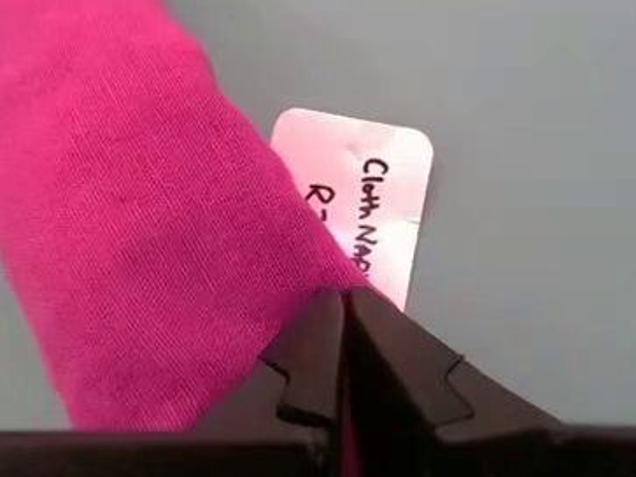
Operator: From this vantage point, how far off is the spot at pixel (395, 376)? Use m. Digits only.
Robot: 0.072
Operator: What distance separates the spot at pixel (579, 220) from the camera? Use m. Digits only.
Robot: 0.131
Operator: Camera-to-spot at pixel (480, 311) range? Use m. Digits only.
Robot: 0.126
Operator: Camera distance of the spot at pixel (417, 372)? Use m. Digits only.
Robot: 0.072
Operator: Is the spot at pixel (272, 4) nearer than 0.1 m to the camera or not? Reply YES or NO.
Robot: NO
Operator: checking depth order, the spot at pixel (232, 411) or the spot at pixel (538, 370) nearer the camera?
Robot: spot at pixel (232, 411)
